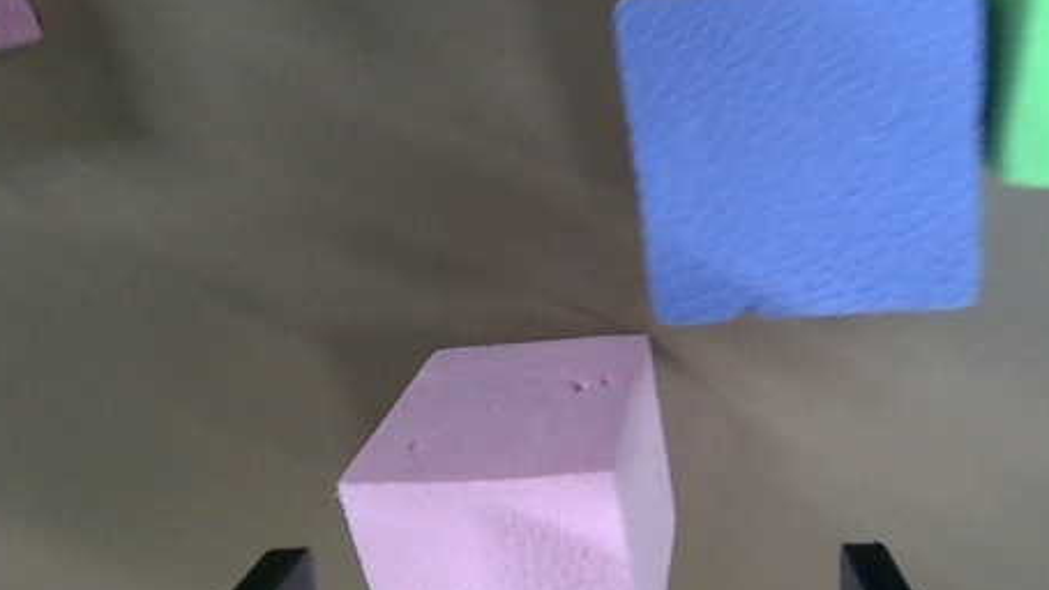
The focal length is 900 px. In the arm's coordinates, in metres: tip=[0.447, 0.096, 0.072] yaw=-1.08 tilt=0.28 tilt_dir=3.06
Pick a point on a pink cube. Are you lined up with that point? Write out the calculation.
Pink cube: pixel (515, 545)
Going straight down, the gripper lands at: (594, 514)
Error right in the picture ~ -0.016 m
Error up in the picture ~ -0.009 m
Picture right, in the arm's axes = (cos(yaw), sin(yaw)) = (cos(-1.08), sin(-1.08)) = (0.471, -0.882)
Picture up, in the arm's axes = (-sin(yaw), cos(yaw)) = (0.882, 0.471)
Move = error right * picture right + error up * picture up = -0.016 * (0.471, -0.882) + (-0.009) * (0.882, 0.471) = (-0.015, 0.010) m
Target = tip + move = (0.447, 0.096) + (-0.015, 0.010) = (0.432, 0.106) m
Distance to move = sqrt((-0.015)**2 + 0.010**2) = 0.018 m
Lined up (within 0.02 m)? 0.018 < 0.02, so yes
